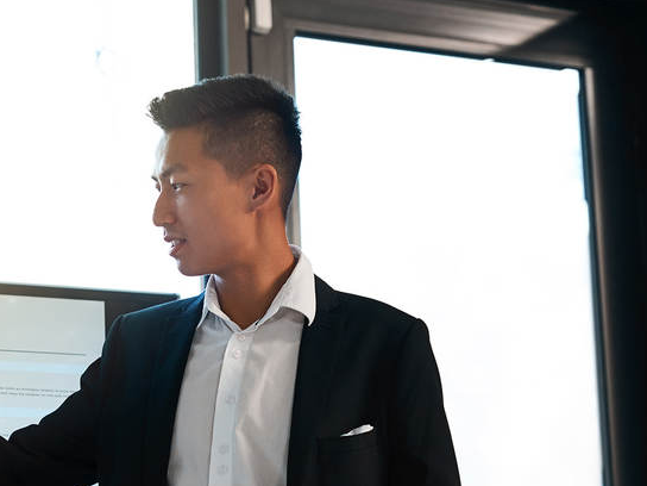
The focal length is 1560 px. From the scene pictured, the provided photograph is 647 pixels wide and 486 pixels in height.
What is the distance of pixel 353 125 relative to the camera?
3.77 meters

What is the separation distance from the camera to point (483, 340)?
381 centimetres

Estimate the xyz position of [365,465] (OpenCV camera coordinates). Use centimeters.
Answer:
(7, 34, 240)

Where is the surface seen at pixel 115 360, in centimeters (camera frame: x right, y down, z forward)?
(-35, 20, 262)

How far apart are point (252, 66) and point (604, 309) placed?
1088 millimetres

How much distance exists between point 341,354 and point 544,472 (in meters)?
1.46

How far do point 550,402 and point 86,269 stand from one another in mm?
1214

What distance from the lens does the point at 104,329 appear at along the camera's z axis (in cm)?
298

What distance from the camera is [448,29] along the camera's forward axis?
396cm

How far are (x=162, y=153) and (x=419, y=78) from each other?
1312 mm

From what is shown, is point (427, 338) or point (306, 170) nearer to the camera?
point (427, 338)

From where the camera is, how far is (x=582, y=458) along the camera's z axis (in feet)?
12.7

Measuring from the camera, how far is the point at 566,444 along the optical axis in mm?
3858

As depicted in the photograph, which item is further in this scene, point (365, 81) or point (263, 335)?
point (365, 81)

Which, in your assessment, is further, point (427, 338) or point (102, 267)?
point (102, 267)

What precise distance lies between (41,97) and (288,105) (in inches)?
31.8

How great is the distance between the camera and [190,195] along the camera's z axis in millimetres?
2675

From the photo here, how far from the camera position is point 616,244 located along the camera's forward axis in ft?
13.2

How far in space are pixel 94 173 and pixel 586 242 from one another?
131 centimetres

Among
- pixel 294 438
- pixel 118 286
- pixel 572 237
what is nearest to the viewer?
pixel 294 438

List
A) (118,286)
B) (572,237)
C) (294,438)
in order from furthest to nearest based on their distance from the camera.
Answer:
(572,237)
(118,286)
(294,438)

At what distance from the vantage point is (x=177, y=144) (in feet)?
8.97

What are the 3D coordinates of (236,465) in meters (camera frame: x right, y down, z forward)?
(-0.14, 0.35, 2.42)
